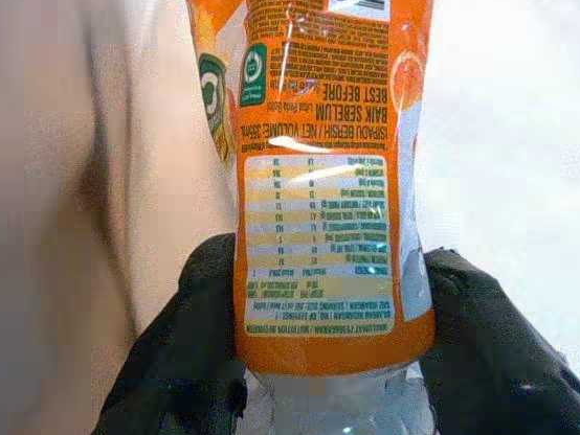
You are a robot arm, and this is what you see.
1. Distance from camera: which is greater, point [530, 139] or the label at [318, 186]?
point [530, 139]
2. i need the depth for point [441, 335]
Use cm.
7
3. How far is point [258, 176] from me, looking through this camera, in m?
0.07
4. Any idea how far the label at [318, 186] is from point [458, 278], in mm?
29
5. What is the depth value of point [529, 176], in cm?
13
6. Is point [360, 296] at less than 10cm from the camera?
Yes
